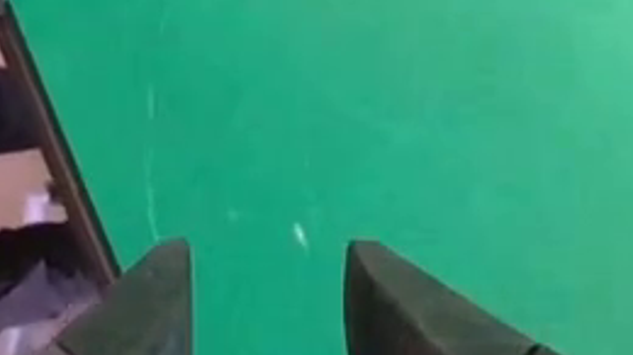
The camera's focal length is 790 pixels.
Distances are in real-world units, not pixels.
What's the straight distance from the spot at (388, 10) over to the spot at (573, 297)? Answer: About 0.111 meters
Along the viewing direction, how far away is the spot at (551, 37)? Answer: About 0.255 meters
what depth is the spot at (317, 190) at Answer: About 0.297 meters
